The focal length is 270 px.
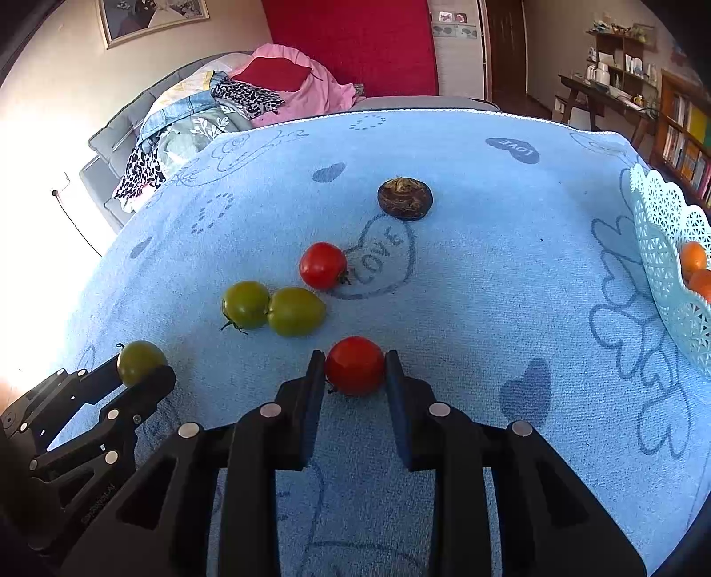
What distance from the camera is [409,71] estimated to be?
6.832ft

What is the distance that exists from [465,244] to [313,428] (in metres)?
0.149

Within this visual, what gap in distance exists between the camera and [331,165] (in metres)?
0.264

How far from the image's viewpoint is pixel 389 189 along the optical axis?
19.1 cm

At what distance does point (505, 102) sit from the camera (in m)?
2.757

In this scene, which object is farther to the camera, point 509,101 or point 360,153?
point 509,101

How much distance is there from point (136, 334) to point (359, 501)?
0.673ft

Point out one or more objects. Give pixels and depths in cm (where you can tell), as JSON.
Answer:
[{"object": "pale blue lace-pattern basket", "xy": [667, 248]}, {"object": "dark brown round fruit", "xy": [404, 197], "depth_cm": 18.4}, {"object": "red tomato", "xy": [355, 364], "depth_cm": 11.4}]

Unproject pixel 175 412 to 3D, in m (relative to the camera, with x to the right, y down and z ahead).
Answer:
(-0.111, 0.076, 0.134)

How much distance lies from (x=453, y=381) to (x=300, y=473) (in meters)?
0.087

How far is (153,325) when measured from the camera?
0.577 ft

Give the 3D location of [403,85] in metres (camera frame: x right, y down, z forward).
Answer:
(0.532, -2.143, 2.224)

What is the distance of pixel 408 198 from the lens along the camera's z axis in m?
0.184

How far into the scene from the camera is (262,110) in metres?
0.961

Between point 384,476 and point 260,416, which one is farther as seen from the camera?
point 384,476

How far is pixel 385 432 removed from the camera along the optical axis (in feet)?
0.376

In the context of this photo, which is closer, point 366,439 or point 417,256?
point 366,439

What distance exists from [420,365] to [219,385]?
0.115m
